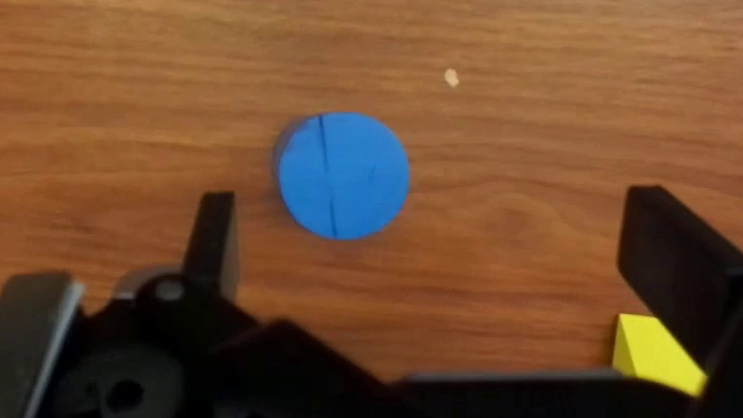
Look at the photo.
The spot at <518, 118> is 0.0 cm above the table.
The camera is 23.5 cm above the table.
